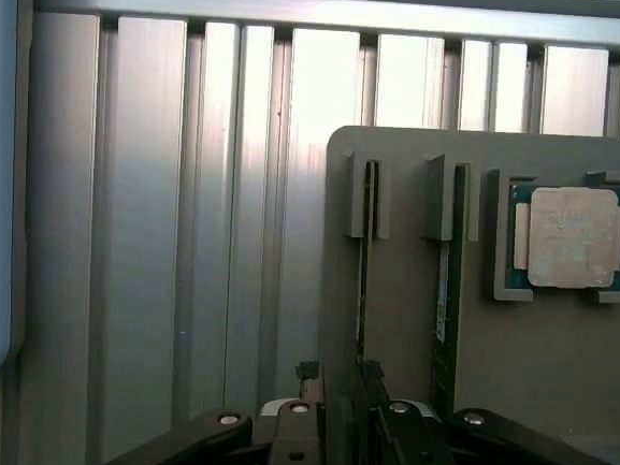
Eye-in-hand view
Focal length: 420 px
From the lens, the CPU at pixel 570,238 is about 178 mm away.
The spot at pixel 176,440 sits 87 mm from the camera.
In this image, the depth of the grey holder at pixel 402,154 is roughly 190 mm.
The segment joining the slatted aluminium table at pixel 186,241 and the grey holder at pixel 402,154 has a length of 106 mm.
